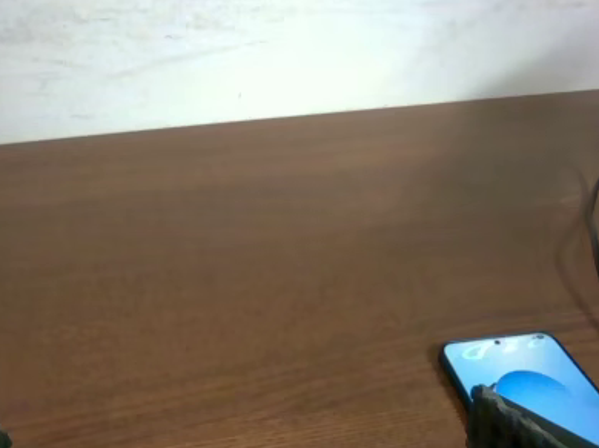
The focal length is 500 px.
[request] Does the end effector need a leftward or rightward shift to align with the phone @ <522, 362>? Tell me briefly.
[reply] Relative to the end effector, the phone @ <522, 362> falls on the right.
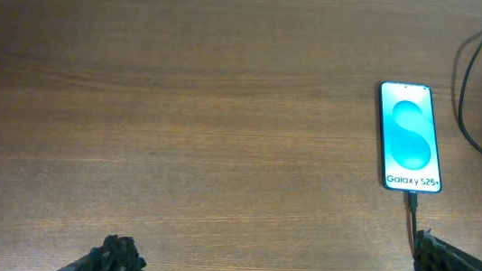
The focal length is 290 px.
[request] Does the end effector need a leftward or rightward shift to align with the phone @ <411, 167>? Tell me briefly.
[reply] Relative to the end effector, the phone @ <411, 167> falls on the right.
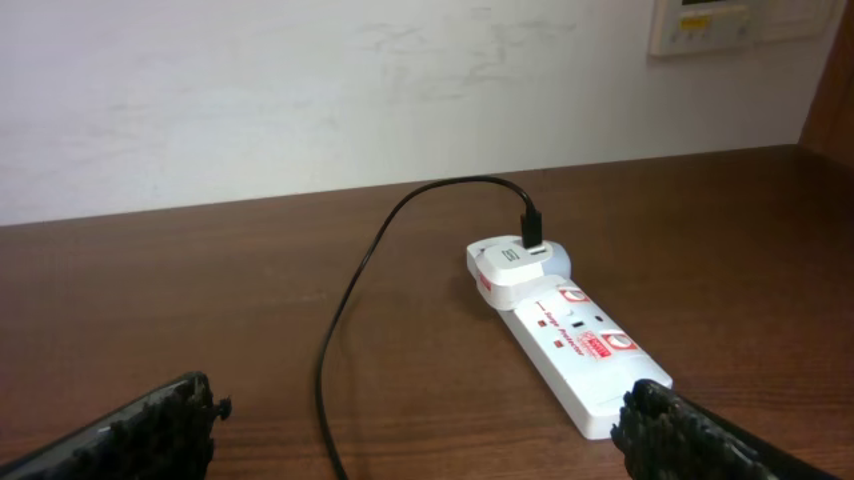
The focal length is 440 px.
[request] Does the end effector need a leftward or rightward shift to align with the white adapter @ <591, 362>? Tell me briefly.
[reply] Relative to the end effector, the white adapter @ <591, 362> falls on the right.
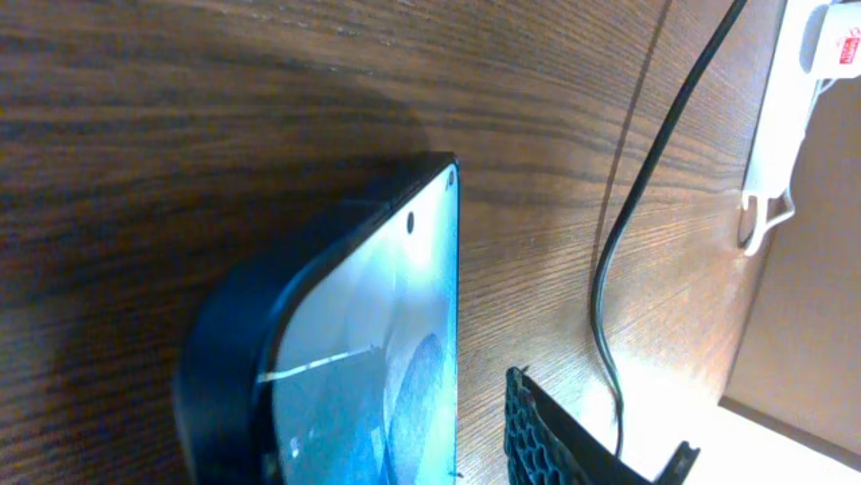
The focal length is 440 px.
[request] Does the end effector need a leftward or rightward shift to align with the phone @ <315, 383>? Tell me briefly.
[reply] Relative to the end effector, the phone @ <315, 383> falls on the left.
